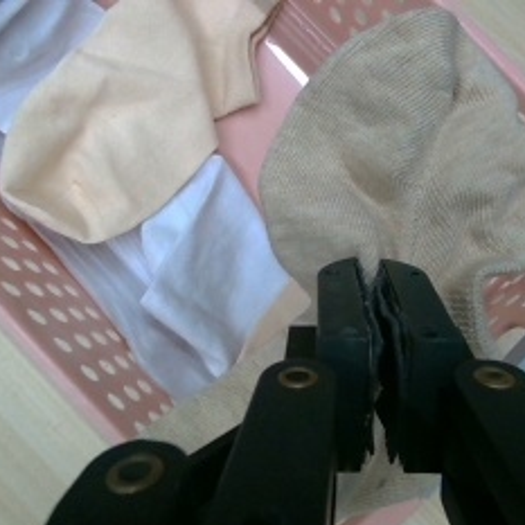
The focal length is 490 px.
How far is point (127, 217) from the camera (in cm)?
23.6
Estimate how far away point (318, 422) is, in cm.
6.2
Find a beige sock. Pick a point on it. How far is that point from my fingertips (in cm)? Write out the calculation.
Where the fingertips would meet: pixel (364, 298), depth ≈ 11.2 cm
Beige sock: pixel (113, 140), depth ≈ 24.1 cm
Ahead = object depth - fingertip depth = 24.1 - 11.2 = 12.9 cm
Right of the fingertips ≈ -11.3 cm
Down from the fingertips ≈ -7.0 cm
Distance = sqrt(ahead^2 + right^2 + down^2) = sqrt(12.9^2 + (-11.3)^2 + (-7.0)^2) = 18.5 cm
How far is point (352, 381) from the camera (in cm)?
7.9
